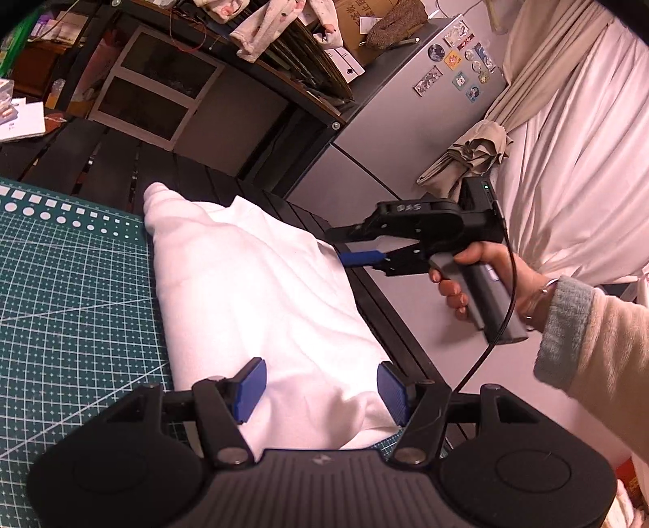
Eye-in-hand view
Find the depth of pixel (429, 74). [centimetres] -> About 83.9 centimetres
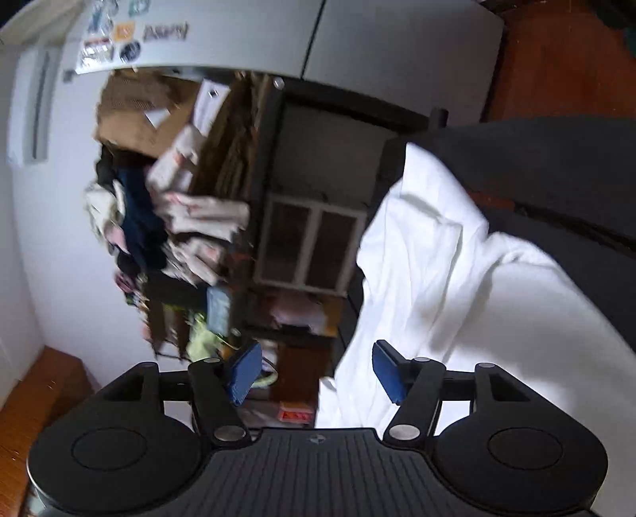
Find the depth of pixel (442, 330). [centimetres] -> About 16.5 centimetres
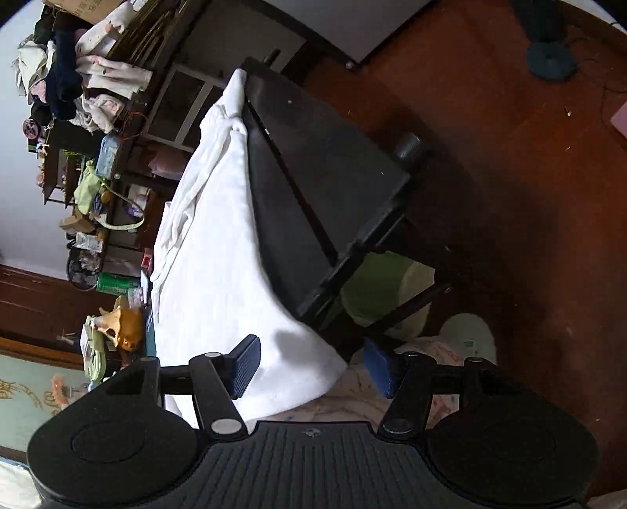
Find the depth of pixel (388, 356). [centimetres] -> About 9.8 centimetres
